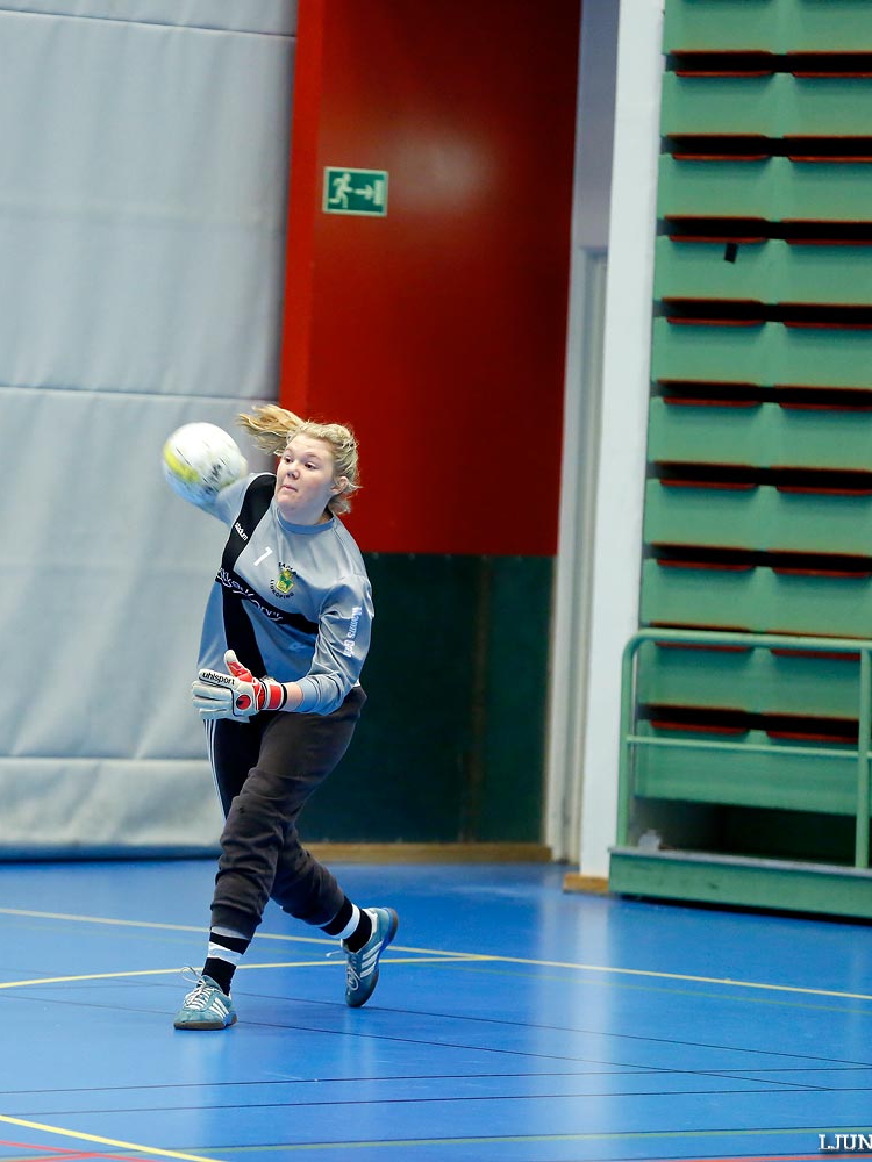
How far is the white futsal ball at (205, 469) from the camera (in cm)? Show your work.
Opposite edges: (171, 489), (230, 435)
Real span ~ 24.7 cm
Span in the image = sqrt((230 - 171)**2 + (489 - 435)**2) = 80 px
Focal length ~ 4590 px
Depth = focal length * real span / span in the image = 4590 * 24.7 / 80 = 1417.2 cm
